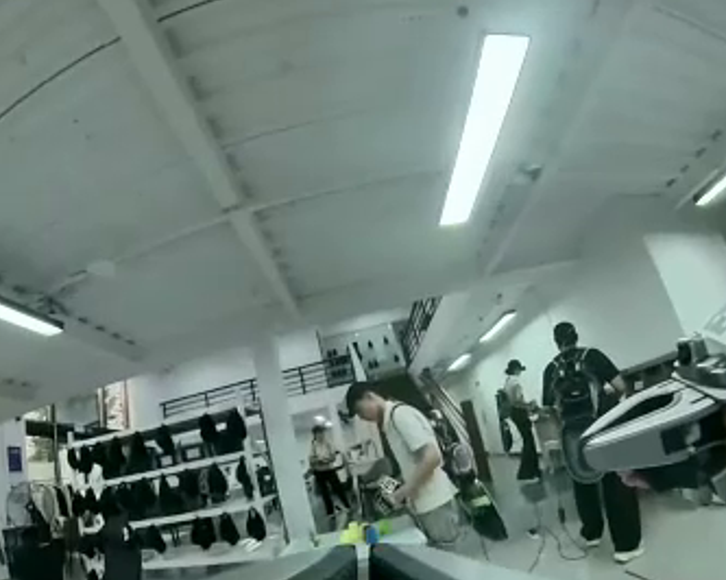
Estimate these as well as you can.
For this photo, is the spot at [419, 203] or the spot at [208, 221] closer to the camera?
The spot at [208, 221].
Camera-to-spot at [541, 147] range?
209 centimetres.
depth from camera for the spot at [354, 225]
261 centimetres.
For this image, determine the depth of the spot at [504, 212].
278 centimetres.
Is the spot at [262, 177] further back in the scene than the spot at [234, 312]?
No.
how far away is the spot at [262, 177] from the spot at [354, 225]
85 centimetres.
